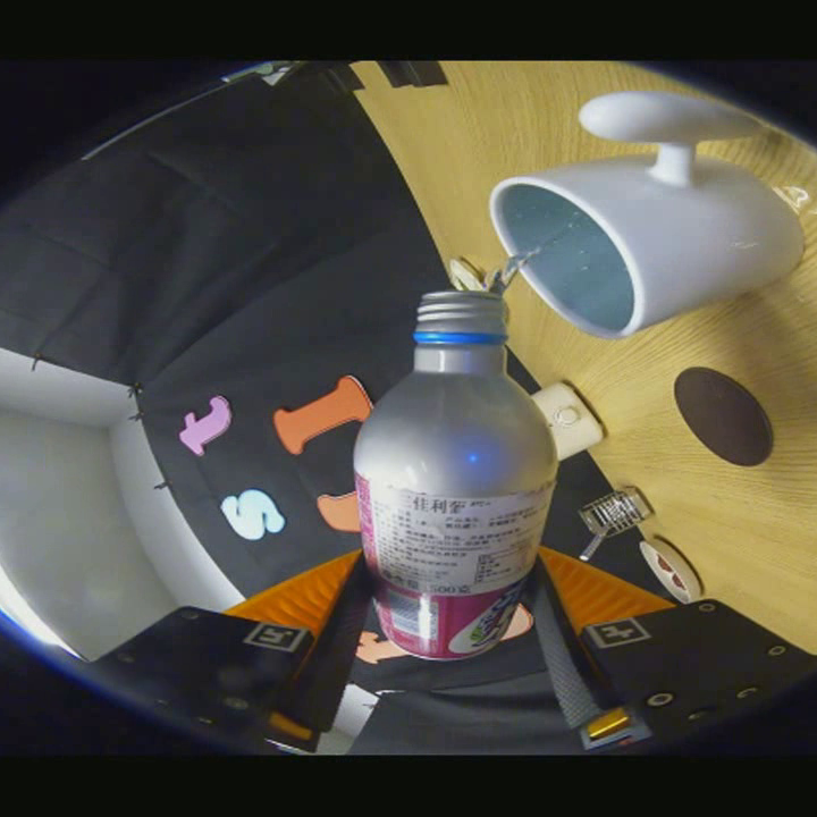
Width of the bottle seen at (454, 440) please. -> 6 centimeters
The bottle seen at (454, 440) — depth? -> 9 centimeters, roughly.
